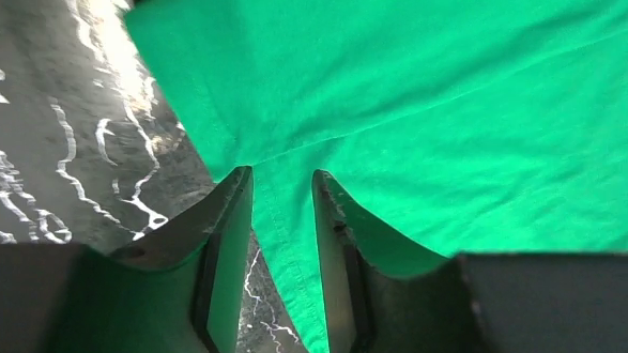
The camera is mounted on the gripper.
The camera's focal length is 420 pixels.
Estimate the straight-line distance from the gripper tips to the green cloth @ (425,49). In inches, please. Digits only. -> 4.6
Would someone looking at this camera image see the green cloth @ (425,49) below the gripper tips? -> no
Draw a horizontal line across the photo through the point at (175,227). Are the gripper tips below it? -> no
